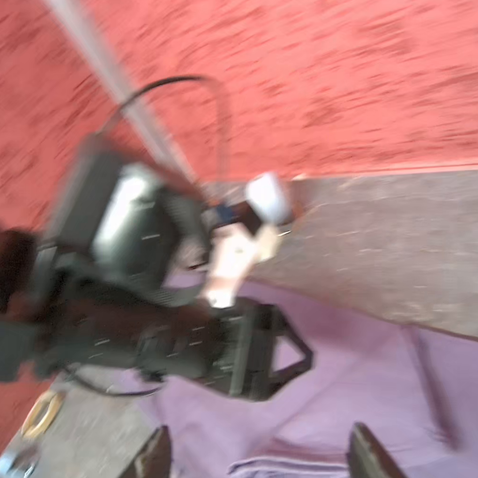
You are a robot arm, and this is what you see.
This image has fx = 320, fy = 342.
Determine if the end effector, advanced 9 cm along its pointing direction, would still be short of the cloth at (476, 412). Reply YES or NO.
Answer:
YES
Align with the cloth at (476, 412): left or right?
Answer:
Right
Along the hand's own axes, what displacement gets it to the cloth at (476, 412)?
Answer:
Right by 21.6 cm; down by 17.2 cm; forward by 15.1 cm
